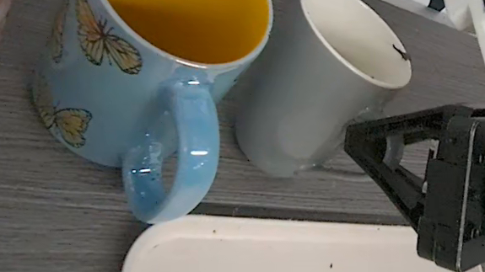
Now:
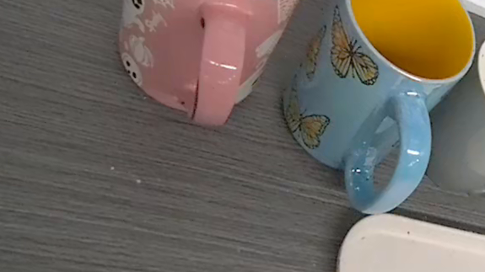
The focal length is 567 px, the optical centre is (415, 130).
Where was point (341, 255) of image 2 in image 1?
out of view
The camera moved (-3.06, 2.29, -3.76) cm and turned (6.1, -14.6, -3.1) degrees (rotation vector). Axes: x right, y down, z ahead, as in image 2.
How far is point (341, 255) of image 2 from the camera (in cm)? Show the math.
Match in image 1: out of view, so can't triangulate
Depth by eye ≈ 34.8 cm
